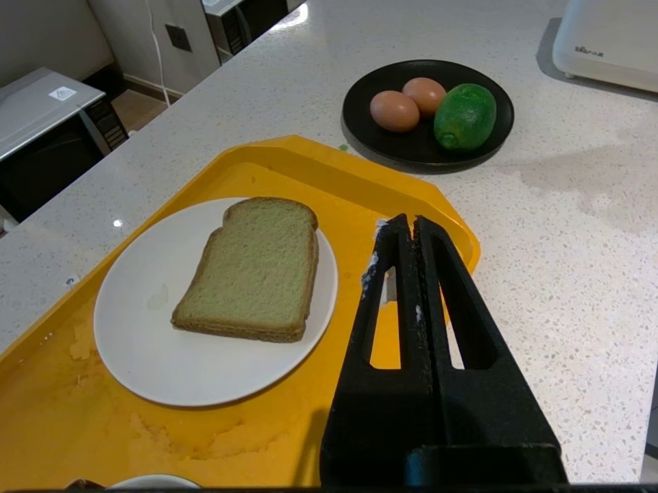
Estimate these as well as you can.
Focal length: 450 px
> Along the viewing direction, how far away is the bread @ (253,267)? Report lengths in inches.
Roughly 15.5 inches.
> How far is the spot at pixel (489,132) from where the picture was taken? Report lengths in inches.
About 18.3 inches.
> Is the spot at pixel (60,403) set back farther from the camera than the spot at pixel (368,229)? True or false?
False
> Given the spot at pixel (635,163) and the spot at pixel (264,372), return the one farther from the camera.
The spot at pixel (635,163), I'd say.
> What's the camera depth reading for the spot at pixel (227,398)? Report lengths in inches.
I'd say 13.1 inches.
